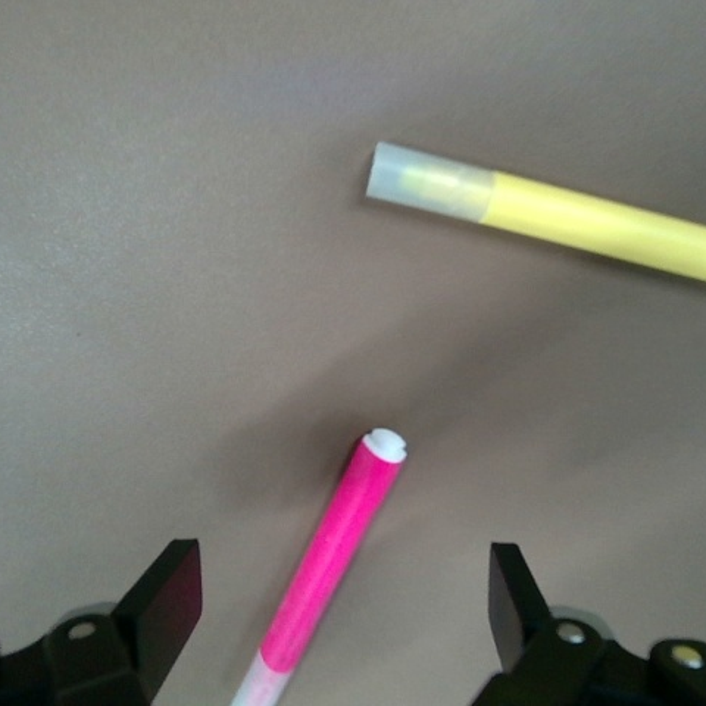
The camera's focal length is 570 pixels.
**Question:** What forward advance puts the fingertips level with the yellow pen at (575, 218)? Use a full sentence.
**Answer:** Ignoring sideways offset, the yellow pen at (575, 218) is ahead of the fingertips along the tool axis by 1.7 cm.

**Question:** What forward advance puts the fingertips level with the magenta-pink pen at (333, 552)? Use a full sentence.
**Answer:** Ignoring sideways offset, the magenta-pink pen at (333, 552) is ahead of the fingertips along the tool axis by 3.2 cm.

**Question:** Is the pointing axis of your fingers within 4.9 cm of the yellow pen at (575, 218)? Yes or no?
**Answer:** no

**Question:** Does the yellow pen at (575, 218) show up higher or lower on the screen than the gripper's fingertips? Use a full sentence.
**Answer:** The yellow pen at (575, 218) is higher in the image.

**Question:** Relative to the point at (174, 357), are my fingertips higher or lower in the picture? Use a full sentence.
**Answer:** The fingertips are lower in the picture.

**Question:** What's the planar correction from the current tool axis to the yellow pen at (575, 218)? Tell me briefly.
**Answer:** It's 6.7 cm to the right and 9.9 cm up.

